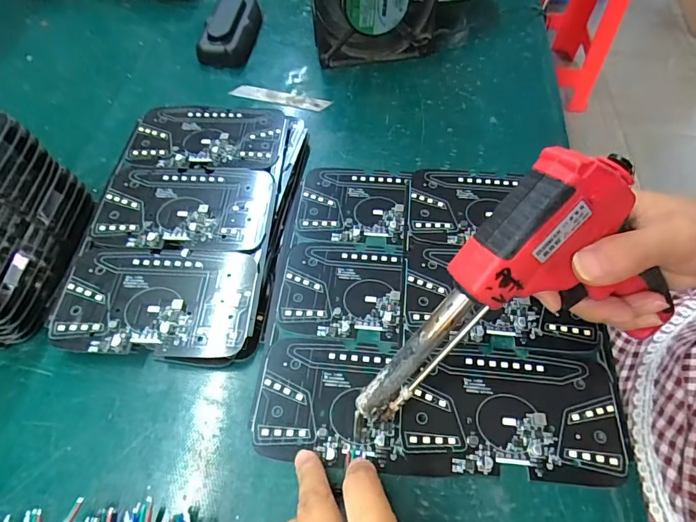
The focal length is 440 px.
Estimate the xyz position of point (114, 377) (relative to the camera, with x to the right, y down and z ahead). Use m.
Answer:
(-0.153, 0.076, 0.286)

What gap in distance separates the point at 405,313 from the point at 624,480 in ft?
0.512

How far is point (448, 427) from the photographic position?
26.2cm

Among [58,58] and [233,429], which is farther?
[58,58]

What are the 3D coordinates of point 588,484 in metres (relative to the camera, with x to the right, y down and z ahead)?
(0.135, 0.125, 0.244)

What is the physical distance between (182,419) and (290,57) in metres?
0.377

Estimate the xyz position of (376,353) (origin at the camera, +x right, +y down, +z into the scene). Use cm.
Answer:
(1.9, 6.1, 29.1)

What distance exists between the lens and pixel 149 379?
285 mm

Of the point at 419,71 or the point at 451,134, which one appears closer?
the point at 451,134

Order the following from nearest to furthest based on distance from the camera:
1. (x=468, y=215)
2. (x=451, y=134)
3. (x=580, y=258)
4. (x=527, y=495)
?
(x=580, y=258), (x=527, y=495), (x=468, y=215), (x=451, y=134)

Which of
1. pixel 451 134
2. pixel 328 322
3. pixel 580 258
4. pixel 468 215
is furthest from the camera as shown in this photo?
pixel 451 134

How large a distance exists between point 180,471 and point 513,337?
8.84 inches

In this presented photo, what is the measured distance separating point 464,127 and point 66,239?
349 mm

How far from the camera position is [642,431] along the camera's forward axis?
1.063ft

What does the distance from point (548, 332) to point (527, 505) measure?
0.108m

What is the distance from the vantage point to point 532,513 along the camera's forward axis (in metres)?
0.239

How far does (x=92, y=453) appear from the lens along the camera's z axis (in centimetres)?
26.1

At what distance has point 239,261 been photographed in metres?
0.311

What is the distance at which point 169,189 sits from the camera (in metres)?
0.345

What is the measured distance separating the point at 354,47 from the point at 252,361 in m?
0.341

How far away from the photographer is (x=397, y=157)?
15.36 inches

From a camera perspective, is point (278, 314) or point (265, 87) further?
point (265, 87)

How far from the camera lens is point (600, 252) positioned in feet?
0.689
